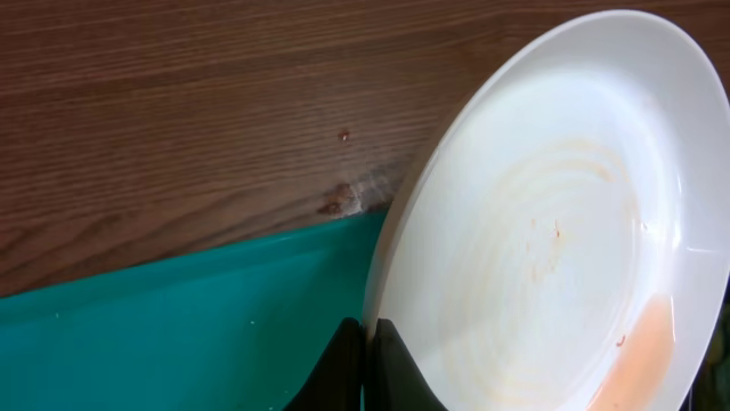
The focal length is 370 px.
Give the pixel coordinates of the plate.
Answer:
[560, 228]

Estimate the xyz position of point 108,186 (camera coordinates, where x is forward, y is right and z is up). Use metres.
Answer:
(0.237, -0.167, 0.013)

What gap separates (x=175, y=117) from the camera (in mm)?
249

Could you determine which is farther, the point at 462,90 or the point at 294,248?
the point at 462,90

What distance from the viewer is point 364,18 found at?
27.5cm

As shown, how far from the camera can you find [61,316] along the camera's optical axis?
221 mm

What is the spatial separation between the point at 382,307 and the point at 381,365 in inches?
1.08

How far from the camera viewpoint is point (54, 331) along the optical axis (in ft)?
0.722

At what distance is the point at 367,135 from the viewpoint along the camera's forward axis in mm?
262

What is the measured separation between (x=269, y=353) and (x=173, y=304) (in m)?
0.067

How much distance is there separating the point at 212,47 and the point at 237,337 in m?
0.198

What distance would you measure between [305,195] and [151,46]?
0.490 ft

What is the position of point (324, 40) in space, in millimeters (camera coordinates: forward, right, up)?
(269, -31, 121)

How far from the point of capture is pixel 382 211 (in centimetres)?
25.6

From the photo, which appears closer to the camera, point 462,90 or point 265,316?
point 265,316

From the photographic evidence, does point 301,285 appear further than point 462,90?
No

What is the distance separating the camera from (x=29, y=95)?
240 millimetres

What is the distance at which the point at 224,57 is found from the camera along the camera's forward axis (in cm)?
25.9
